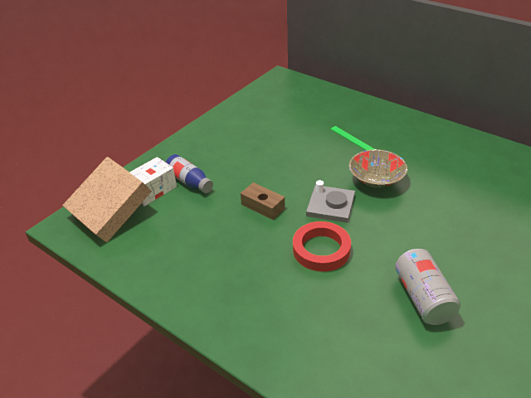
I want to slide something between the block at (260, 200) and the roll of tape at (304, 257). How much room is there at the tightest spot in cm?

7 centimetres

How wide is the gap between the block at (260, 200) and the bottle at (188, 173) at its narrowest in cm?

8 centimetres

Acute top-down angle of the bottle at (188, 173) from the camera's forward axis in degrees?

43 deg

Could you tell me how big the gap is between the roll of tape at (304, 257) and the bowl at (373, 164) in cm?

13 centimetres

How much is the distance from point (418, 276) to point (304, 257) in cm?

21 centimetres

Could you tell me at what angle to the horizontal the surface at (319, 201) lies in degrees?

0 deg

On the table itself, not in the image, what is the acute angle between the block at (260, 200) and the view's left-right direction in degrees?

37 deg

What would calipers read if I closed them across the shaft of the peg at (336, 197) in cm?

4 centimetres

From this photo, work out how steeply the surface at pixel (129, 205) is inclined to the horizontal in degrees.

90 deg

